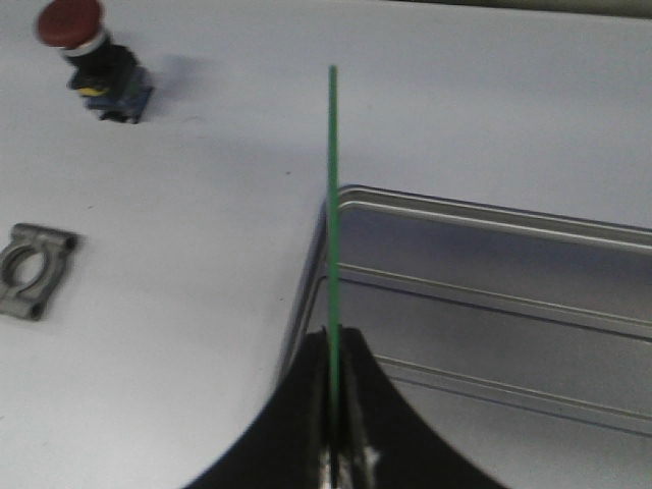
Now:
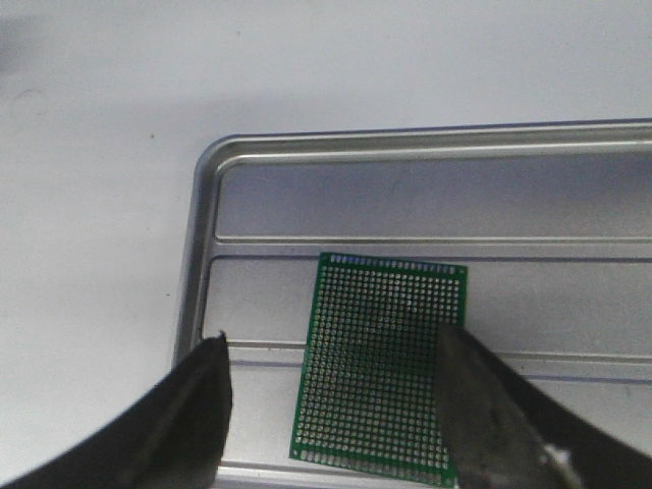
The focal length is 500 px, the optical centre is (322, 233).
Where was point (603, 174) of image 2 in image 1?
[648, 273]
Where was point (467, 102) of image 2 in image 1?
[545, 194]
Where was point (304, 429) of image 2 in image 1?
hidden
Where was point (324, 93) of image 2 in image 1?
[429, 164]
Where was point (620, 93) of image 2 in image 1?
out of view
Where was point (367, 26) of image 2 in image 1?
[472, 119]
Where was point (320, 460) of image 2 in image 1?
hidden
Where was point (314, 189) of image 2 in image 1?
[411, 239]
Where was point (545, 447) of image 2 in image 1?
on the gripper
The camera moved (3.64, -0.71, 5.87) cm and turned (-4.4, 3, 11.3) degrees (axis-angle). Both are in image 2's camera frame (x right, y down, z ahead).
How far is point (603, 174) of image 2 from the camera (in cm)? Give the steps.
Same point in image 1: (648, 273)
Lens distortion: small
Corrected for the turn = (648, 273) rotated by (4.4, -3, -11.3) degrees = (610, 174)
Disparity in x = 610 - 603 = 7 px, too small to triangulate
Depth ~ 20.4 cm
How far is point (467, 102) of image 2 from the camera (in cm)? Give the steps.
Same point in image 1: (545, 194)
Lens distortion: small
Corrected for the turn = (545, 194) rotated by (4.4, -3, -11.3) degrees = (501, 116)
Disparity in x = 501 - 467 = 34 px
Pixels from centre = 501 - 322 = 179 px
Depth = (focal length * move right - pixels from centre * move ahead) / disparity = (500 * 3.64 - 179 * 5.87) / 34 = (1820 - 1050.73) / 34 = 769.27 / 34 = 22.6 cm
